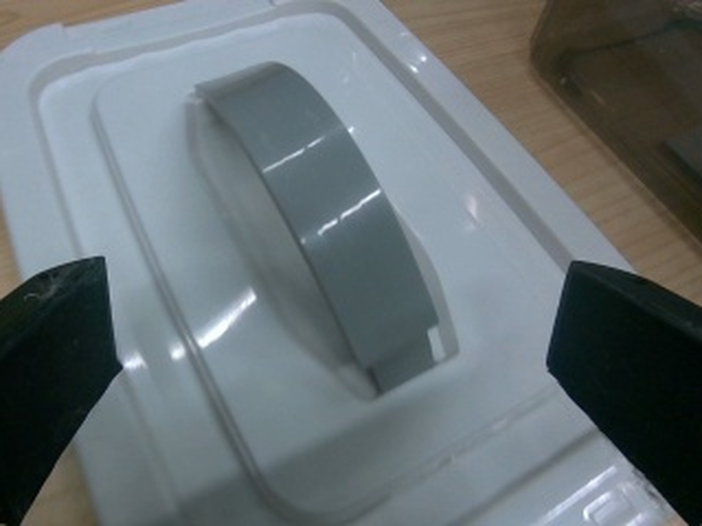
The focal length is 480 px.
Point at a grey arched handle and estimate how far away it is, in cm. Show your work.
Position in the image: (281, 121)
Edges: (294, 238), (381, 187)
Size in pixels = sqrt((381 - 294)^2 + (238 - 187)^2) = 101 px
Actual size ≈ 2.6 cm
Distance from the camera = focal length * actual size / size in pixels = 480 * 2.6 / 101 = 12.4 cm
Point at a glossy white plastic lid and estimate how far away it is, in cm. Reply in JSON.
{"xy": [244, 432], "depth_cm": 13.1}
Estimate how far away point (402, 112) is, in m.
0.19
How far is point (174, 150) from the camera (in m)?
0.18
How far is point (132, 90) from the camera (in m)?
0.19
